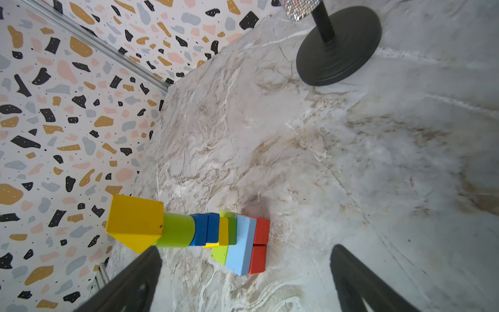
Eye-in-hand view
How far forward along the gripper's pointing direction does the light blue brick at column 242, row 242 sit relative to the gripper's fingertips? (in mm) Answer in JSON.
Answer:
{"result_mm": 82}
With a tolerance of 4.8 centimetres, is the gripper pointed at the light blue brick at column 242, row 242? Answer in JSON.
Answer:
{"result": false}
